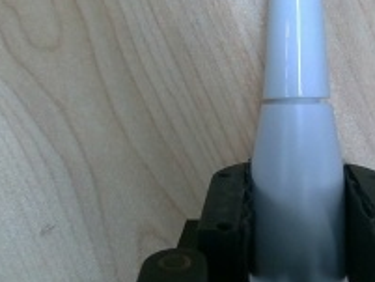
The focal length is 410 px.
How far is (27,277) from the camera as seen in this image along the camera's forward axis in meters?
0.12

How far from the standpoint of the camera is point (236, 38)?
0.11 m

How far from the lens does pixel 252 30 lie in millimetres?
106

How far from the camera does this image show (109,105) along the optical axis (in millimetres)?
113

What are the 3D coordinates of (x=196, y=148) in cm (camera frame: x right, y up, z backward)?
(0.3, -0.2, -11.0)

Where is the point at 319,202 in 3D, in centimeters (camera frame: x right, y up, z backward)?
(2.7, -1.2, -7.9)

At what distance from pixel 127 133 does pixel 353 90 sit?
0.06 meters

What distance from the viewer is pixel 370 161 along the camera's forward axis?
0.10 metres

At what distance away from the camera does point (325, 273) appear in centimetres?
7.9

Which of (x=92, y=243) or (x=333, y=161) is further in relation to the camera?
(x=92, y=243)

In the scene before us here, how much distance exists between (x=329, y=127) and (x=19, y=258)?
0.09 meters

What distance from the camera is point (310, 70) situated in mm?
79

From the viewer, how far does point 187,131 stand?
4.35 inches

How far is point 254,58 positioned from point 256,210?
0.04 meters

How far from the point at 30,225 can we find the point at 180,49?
6.3cm
